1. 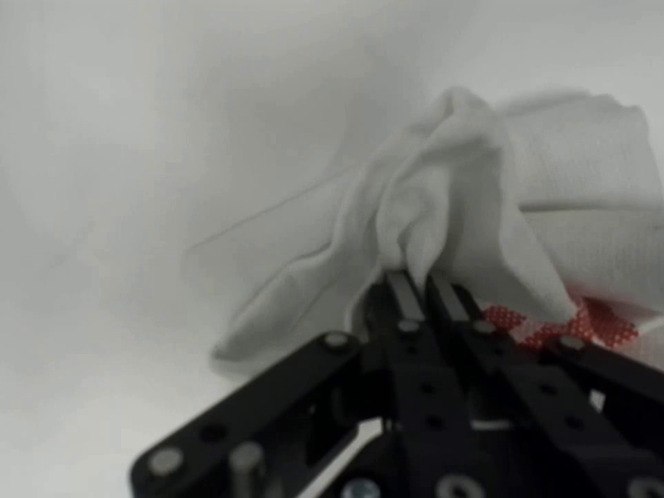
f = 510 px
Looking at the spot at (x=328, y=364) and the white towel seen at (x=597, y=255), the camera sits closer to the spot at (x=328, y=364).
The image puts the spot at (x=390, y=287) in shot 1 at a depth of 16.0 cm.
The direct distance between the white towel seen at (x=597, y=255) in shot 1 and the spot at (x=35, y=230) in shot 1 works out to 18.5 cm.
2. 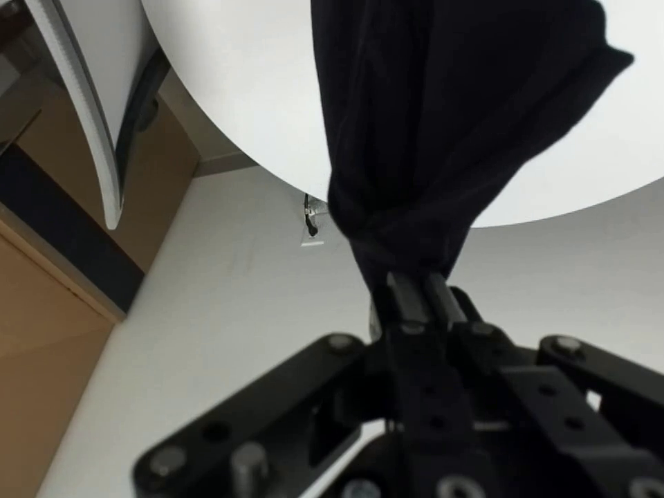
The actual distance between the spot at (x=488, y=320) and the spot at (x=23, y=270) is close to 109.2 cm.
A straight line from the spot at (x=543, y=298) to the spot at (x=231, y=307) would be 76.1 cm long.
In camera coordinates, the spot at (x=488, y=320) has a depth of 107.6 cm.
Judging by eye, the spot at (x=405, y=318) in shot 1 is 13.8 cm from the camera.
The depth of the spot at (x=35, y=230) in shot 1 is 17.6 cm.
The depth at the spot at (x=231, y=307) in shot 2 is 134.1 cm.
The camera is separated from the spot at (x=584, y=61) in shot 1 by 15.4 cm.
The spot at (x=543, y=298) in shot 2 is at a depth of 106.5 cm.
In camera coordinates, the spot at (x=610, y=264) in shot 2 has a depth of 106.2 cm.
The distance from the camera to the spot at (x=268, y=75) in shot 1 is 15.8 cm.
